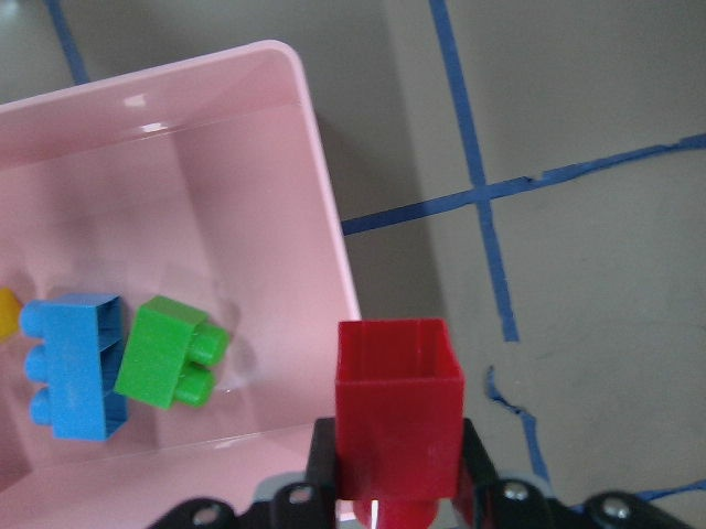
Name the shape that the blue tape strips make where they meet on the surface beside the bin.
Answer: A cross
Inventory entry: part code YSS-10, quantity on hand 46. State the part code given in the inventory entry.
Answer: The part code is YSS-10.
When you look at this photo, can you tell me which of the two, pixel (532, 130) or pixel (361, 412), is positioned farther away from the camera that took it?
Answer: Pixel (532, 130), it's more distant.
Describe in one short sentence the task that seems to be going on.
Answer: A gripper seems to be moving a toy block into or out of a pink bin.
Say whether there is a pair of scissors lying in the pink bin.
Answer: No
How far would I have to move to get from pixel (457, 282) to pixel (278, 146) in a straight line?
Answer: 0.150 m or so.
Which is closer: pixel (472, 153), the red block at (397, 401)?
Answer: Closer: the red block at (397, 401)
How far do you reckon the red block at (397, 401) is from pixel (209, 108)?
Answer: Somewhere around 0.249 m.
